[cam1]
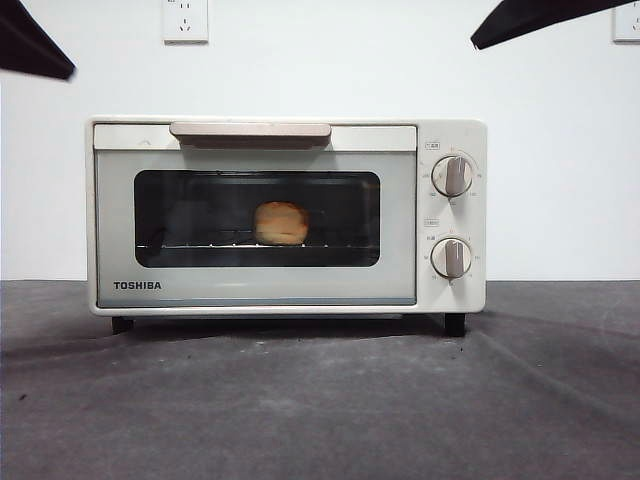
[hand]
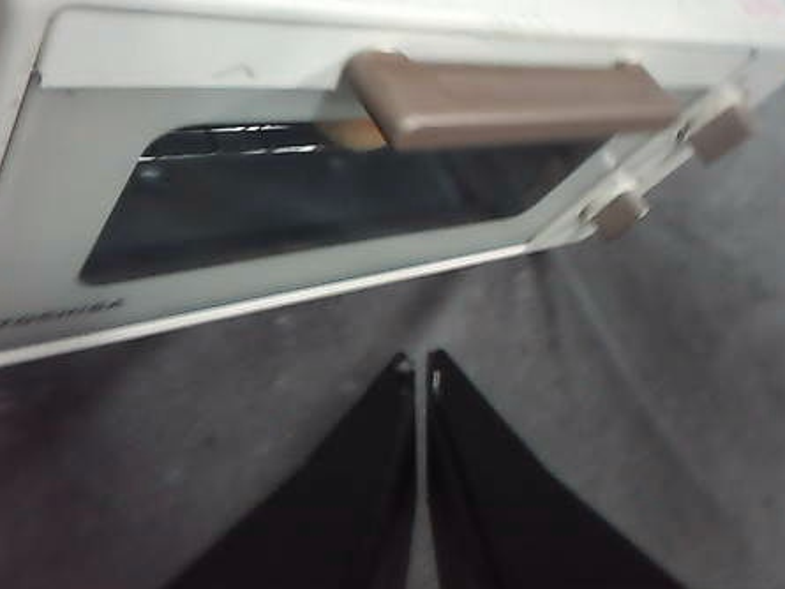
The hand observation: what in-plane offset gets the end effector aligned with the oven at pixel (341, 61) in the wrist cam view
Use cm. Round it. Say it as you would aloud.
Two centimetres left and three centimetres up.
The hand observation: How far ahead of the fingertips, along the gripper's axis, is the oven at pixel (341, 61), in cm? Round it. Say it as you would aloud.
Nine centimetres.
